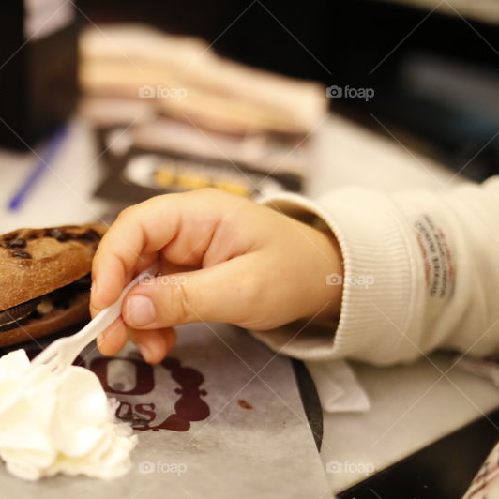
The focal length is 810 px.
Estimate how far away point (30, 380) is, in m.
0.270
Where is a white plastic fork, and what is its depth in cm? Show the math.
Pixel: (88, 332)
Opposite edges: (45, 366), (157, 268)
Apparent size = sqrt((157 - 45)^2 + (366 - 268)^2) = 149 px
Real size: about 5.3 cm
Distance from the camera = focal length * real size / apparent size = 810 * 5.3 / 149 = 28.8 cm
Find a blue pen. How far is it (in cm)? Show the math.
Pixel: (39, 168)
Opposite edges: (10, 210), (68, 126)
Apparent size = sqrt((68 - 10)^2 + (210 - 126)^2) = 102 px
Real size: about 5.8 cm
Distance from the camera = focal length * real size / apparent size = 810 * 5.8 / 102 = 46.1 cm
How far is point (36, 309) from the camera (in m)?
0.311
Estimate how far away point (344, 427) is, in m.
0.300
